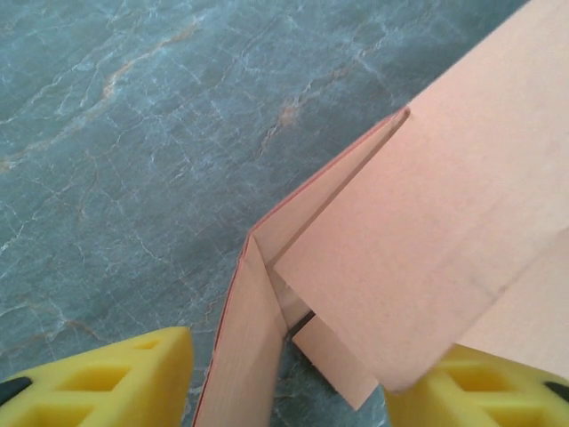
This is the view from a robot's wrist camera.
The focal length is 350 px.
> Which ways, and how much each, should the gripper shift so its fingertips land on the box @ (427, 213)?
(A) right 0.029 m, down 0.041 m, back 0.004 m
(B) left 0.029 m, up 0.041 m, back 0.004 m
(C) right 0.029 m, up 0.041 m, back 0.004 m
(D) left 0.029 m, down 0.041 m, back 0.004 m
C
